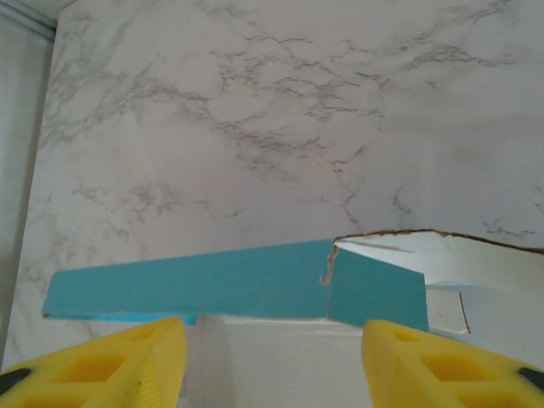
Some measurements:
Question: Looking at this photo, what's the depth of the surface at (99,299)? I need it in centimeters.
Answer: 17.5cm

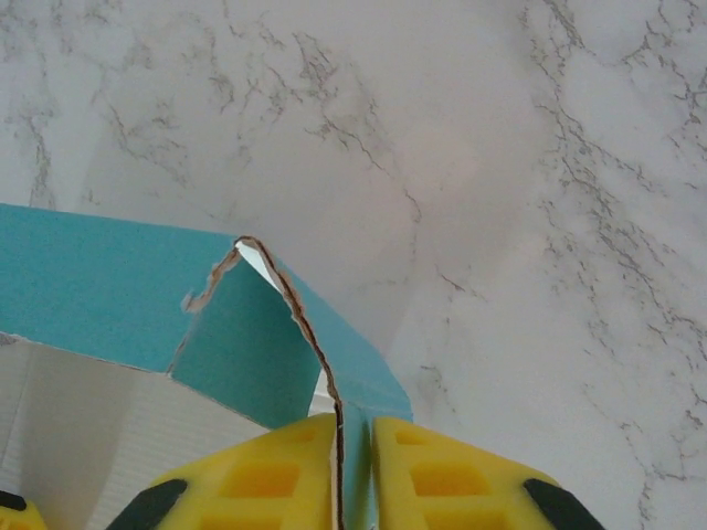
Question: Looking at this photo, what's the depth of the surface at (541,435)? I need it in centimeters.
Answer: 17.8cm

